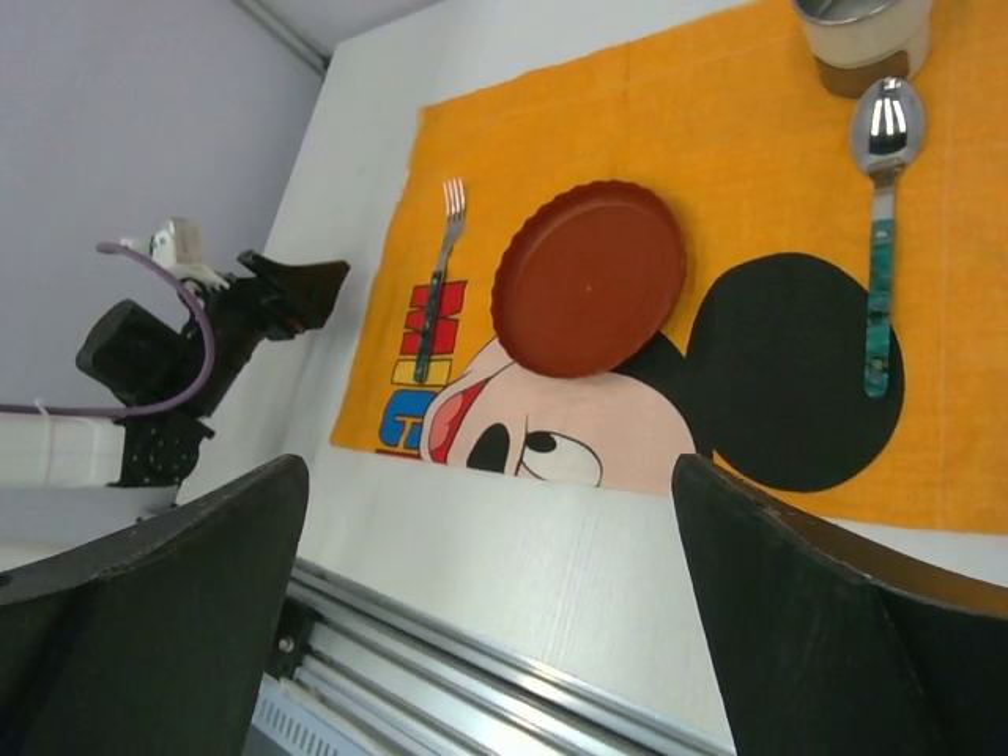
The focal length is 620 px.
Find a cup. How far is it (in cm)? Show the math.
Location: (862, 40)
Endpoints: (811, 49), (926, 49)
Span in the image = 926 - 811 = 115 px
True span ≈ 7.2 cm
Depth = focal length · true span / span in the image = 620 · 7.2 / 115 = 38.8 cm
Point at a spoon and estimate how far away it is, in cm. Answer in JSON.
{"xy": [887, 129], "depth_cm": 39.2}
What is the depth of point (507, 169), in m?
0.616
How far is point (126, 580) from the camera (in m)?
0.082
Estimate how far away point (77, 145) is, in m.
0.740
